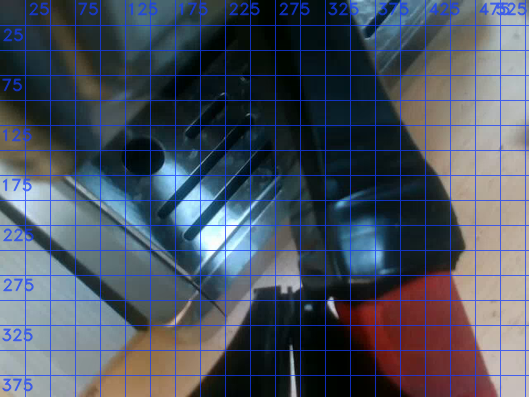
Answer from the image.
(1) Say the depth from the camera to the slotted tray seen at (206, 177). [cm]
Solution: 23.0 cm
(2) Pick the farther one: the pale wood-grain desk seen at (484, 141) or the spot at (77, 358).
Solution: the pale wood-grain desk seen at (484, 141)
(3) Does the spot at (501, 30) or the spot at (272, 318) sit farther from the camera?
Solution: the spot at (501, 30)
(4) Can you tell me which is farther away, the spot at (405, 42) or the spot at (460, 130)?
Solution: the spot at (460, 130)
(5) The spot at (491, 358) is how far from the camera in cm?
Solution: 29.2 cm
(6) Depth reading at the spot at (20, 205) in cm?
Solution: 21.6 cm
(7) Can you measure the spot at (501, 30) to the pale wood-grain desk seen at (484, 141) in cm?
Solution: 8.5 cm
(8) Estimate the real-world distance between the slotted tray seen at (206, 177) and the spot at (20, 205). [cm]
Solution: 7.9 cm
